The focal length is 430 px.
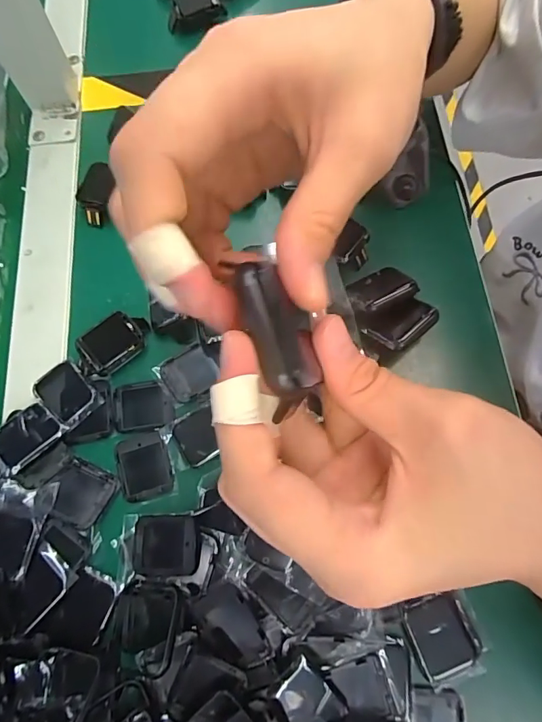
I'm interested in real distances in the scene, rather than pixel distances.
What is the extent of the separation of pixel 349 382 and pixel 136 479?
0.19 meters

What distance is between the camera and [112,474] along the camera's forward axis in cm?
27.6

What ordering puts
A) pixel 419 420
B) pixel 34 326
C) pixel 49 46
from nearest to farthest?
1. pixel 419 420
2. pixel 34 326
3. pixel 49 46

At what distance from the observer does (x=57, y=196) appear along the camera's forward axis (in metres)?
0.35

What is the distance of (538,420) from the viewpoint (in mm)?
287

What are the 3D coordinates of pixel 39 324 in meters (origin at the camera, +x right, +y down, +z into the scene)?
(-0.167, -0.027, 0.314)

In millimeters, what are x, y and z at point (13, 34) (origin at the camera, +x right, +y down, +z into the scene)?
(-193, -245, 326)

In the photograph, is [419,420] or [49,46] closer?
[419,420]

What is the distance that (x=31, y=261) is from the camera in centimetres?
32.9

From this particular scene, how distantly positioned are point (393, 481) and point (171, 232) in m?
0.09

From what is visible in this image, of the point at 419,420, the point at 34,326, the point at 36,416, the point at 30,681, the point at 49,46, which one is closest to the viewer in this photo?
the point at 419,420

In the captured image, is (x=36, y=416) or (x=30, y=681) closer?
(x=30, y=681)

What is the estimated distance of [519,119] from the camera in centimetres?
27.0

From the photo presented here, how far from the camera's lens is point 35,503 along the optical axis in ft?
0.84

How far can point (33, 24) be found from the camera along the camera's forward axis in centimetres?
32.8

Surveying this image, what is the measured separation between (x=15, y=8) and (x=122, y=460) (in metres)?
0.33

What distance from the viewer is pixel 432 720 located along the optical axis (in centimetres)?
23.1

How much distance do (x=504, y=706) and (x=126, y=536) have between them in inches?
9.10

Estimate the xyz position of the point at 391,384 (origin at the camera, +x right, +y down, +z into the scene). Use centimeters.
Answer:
(3.8, 0.7, 13.6)

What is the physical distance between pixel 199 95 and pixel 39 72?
347mm

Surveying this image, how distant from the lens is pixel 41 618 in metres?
0.24

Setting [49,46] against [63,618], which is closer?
[63,618]

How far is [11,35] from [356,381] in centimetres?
38.4
